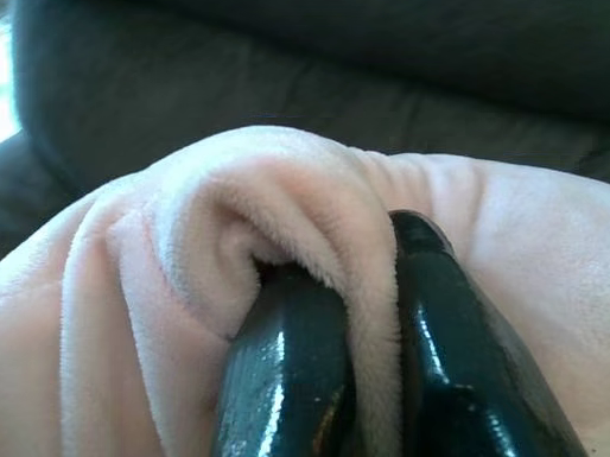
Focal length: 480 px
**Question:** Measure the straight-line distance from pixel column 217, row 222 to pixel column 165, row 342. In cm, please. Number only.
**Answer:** 2.0

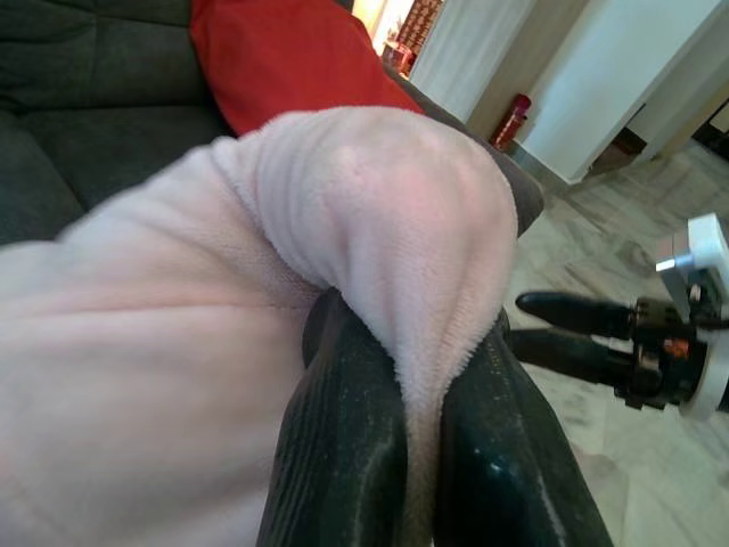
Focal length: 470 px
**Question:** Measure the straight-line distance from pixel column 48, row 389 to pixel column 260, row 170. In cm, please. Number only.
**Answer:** 6.3

